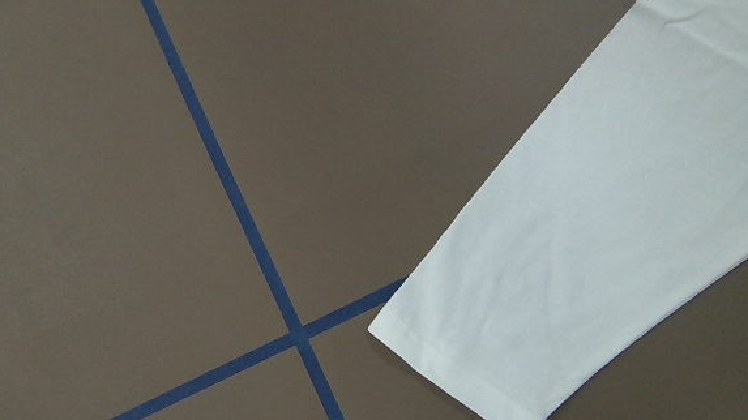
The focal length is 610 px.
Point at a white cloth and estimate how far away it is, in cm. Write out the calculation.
Position in the image: (610, 217)
Edges: (536, 122), (718, 275)
Span in pixels = sqrt((718 - 536)**2 + (275 - 122)**2) = 238 px
True span ~ 15.6 cm
Distance from the camera = focal length * true span / span in pixels = 610 * 15.6 / 238 = 40.0 cm
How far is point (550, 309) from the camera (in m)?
0.407
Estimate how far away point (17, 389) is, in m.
0.453
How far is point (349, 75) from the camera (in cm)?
45.0
